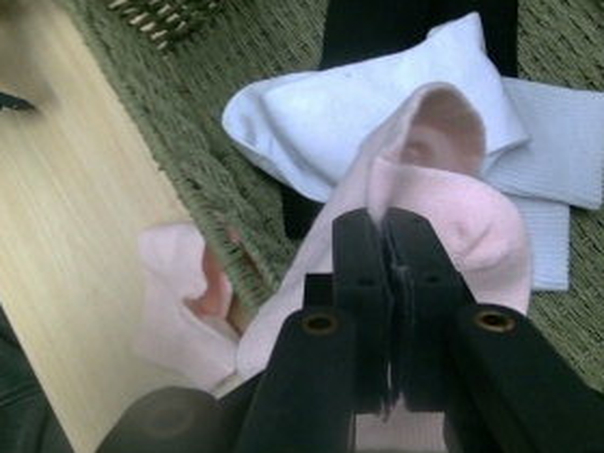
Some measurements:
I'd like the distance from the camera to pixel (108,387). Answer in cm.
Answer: 33.1 cm
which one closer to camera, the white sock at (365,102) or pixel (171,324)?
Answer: the white sock at (365,102)
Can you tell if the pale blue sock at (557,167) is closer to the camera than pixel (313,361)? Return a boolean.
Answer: false
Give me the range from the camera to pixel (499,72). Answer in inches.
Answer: 10.9 in
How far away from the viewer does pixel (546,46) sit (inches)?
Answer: 10.8 in
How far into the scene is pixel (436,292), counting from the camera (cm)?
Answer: 7.6 cm
